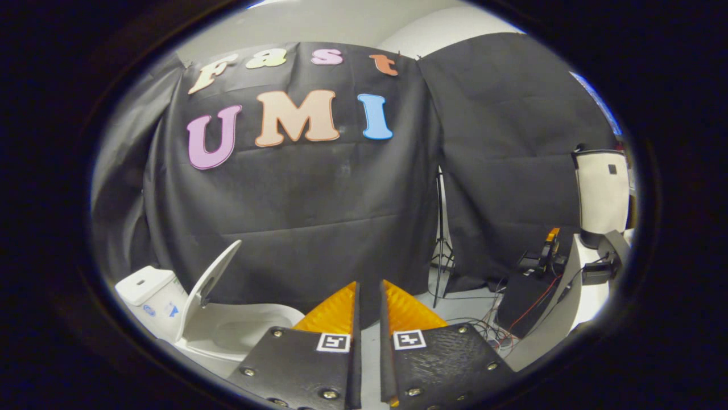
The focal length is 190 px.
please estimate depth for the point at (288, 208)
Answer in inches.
Somewhere near 29.1 inches.
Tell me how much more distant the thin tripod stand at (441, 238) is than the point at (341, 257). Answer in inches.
The thin tripod stand at (441, 238) is farther by 8.5 inches.
